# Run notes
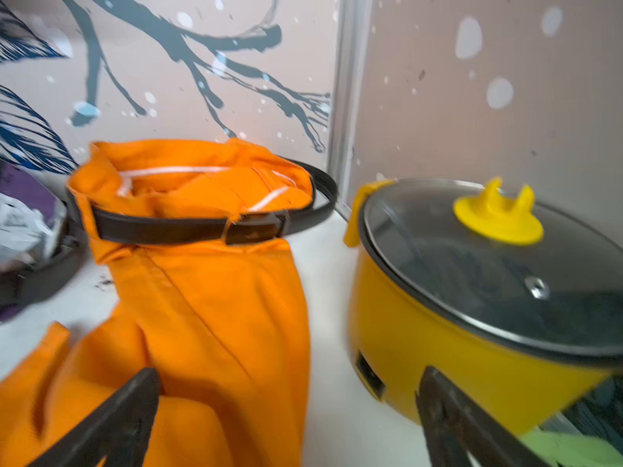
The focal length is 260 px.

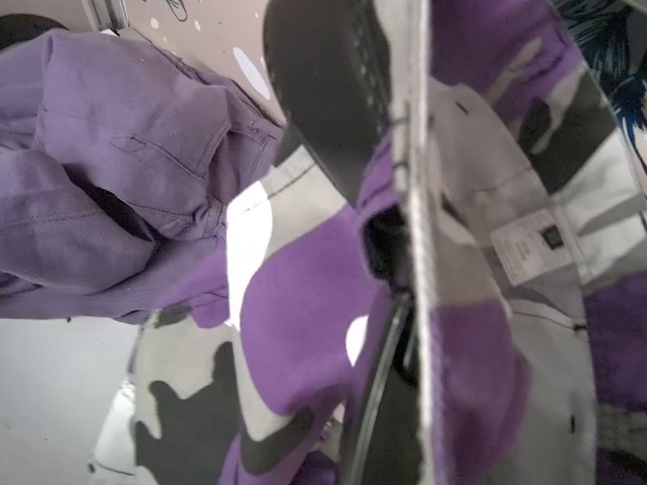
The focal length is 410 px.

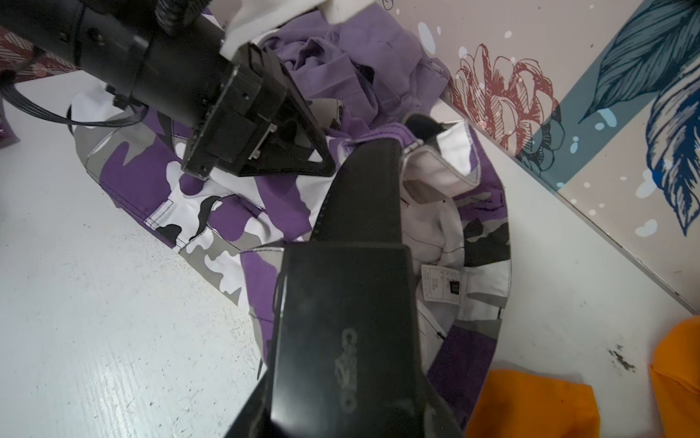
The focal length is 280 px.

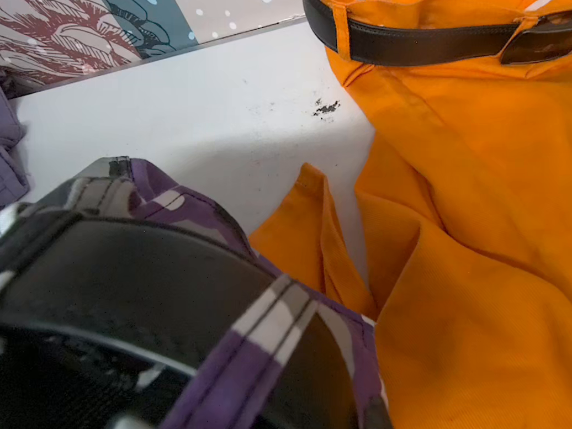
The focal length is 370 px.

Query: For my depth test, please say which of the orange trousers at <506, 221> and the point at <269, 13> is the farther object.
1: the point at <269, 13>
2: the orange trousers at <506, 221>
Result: 1
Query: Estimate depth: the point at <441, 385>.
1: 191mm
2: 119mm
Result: 1
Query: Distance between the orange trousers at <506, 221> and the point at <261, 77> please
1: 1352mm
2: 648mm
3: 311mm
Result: 3
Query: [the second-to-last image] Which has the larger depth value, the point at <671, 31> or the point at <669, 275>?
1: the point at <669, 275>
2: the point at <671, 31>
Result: 1
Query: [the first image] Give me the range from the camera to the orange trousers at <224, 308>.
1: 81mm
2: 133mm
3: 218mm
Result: 3
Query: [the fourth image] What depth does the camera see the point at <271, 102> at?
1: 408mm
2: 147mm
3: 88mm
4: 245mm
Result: 1
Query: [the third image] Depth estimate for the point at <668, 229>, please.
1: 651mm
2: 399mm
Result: 2
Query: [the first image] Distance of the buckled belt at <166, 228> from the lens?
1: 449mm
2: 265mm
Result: 2
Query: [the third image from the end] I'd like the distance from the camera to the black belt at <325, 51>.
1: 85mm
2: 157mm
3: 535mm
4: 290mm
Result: 1
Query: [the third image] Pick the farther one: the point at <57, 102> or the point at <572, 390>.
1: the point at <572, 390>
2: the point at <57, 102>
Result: 2
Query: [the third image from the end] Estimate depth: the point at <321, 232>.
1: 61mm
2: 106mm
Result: 2
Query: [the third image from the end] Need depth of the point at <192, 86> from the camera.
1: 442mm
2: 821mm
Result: 1
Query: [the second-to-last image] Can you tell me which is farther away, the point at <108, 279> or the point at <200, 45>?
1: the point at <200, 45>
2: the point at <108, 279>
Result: 2
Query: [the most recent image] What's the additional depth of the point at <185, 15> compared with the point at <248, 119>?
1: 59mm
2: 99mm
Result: 2
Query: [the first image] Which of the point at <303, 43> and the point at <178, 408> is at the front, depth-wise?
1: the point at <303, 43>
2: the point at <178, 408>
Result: 2
